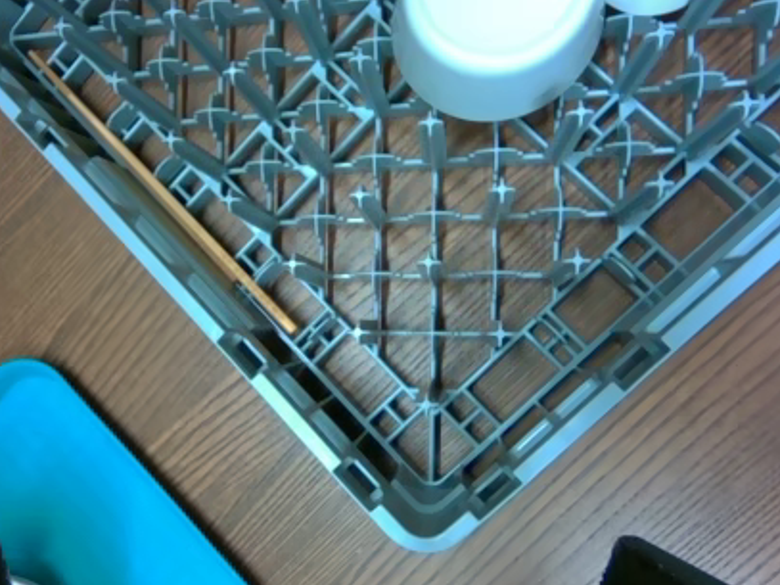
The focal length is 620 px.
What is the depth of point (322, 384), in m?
0.417
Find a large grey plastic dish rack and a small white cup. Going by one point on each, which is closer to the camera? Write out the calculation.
Large grey plastic dish rack: pixel (434, 480), depth ≈ 39.7 cm
Small white cup: pixel (489, 52), depth ≈ 31.5 cm
Depths: 31.5 < 39.7
Answer: small white cup
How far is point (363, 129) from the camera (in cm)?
41.1
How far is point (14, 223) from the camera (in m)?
0.496
